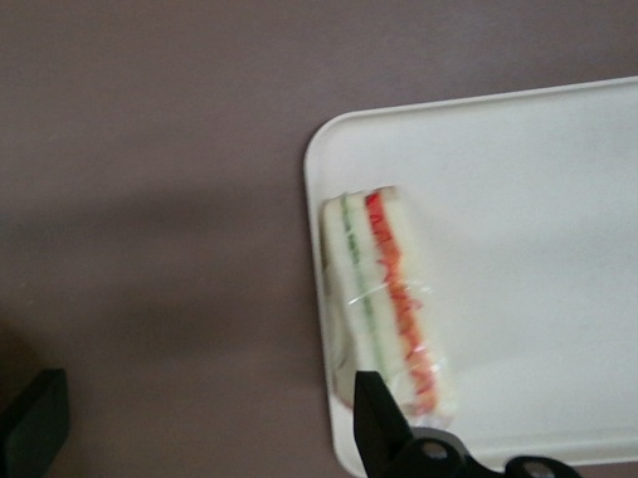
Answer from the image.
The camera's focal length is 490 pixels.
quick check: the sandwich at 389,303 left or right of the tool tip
Horizontally, the sandwich at 389,303 is offset from the gripper to the right.
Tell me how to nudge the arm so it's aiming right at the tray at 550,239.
Depth aside, aligning with the tray at 550,239 needs a move of 21.7 centimetres right and 1.1 centimetres up.
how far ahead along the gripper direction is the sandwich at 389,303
For the fingertips to be even with the sandwich at 389,303, the arm must advance 11.6 centimetres.
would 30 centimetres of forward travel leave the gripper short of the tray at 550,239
No
